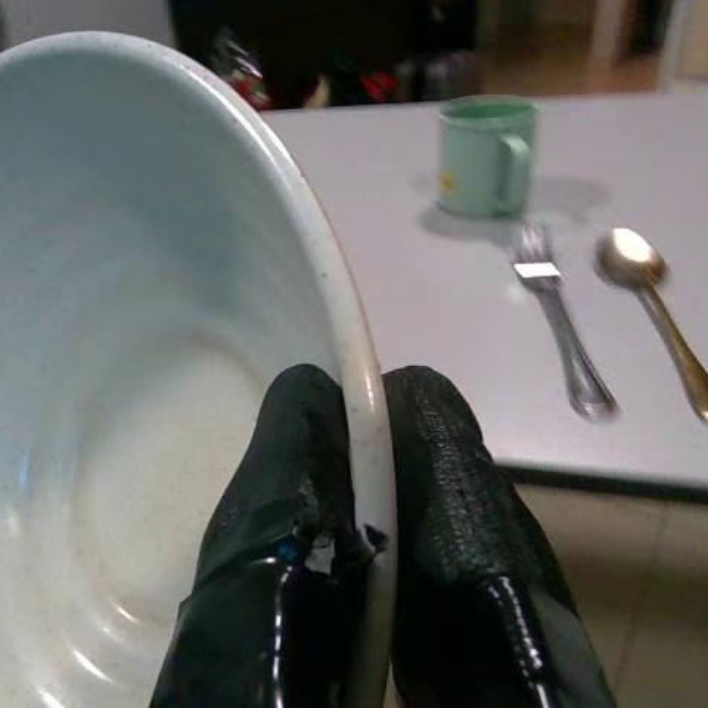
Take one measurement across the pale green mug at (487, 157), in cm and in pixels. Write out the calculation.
True size: about 7.7 cm
Endpoints: (439, 155), (534, 159)
Apparent size = sqrt((534 - 439)^2 + (159 - 155)^2) = 95 px
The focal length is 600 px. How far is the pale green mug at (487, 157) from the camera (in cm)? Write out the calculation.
Distance = focal length * true size / apparent size = 600 * 7.7 / 95 = 48.6 cm
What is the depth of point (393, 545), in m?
0.06
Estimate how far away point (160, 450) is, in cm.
13.5
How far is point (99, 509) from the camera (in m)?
0.14
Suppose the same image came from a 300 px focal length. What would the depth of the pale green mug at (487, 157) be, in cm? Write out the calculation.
Distance = focal length * true size / apparent size = 300 * 7.7 / 95 = 24.3 cm
